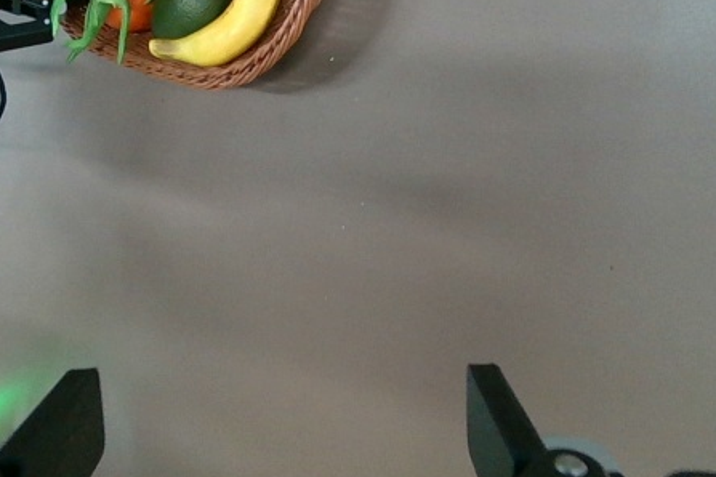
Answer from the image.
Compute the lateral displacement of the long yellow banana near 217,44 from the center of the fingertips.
0.078 meters to the left

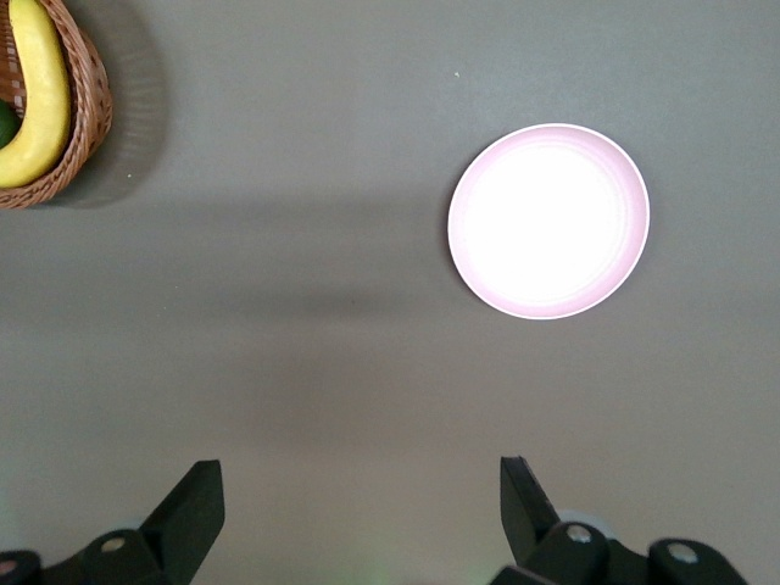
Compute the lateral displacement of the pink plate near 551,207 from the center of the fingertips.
0.175 meters to the right

